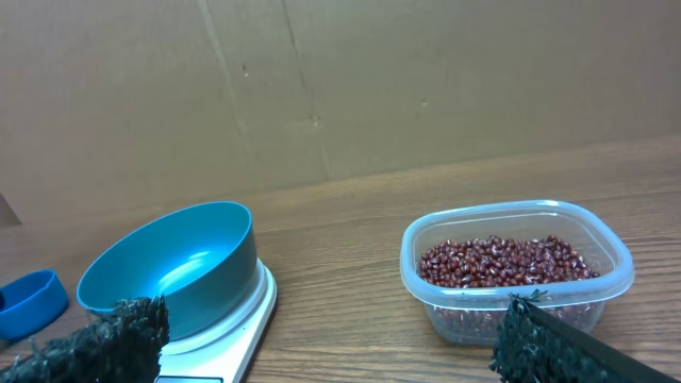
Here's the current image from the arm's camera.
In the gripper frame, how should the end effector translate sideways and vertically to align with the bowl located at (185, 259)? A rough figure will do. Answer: left: 184 millimetres, down: 175 millimetres
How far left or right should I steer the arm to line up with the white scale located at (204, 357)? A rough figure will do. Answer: left: 119 millimetres
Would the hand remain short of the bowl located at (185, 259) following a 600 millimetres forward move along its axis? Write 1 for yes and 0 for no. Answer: 0
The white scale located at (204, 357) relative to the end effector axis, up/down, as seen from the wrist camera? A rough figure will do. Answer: down: 191 millimetres
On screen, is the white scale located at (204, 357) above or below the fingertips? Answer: below
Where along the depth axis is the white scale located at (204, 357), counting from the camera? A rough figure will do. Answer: 304 millimetres
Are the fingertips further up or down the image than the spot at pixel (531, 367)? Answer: up
